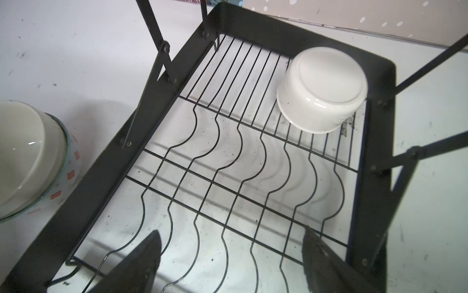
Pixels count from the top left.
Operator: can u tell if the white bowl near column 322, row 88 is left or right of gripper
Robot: right
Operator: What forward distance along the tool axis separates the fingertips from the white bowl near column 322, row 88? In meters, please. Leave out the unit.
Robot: 0.146
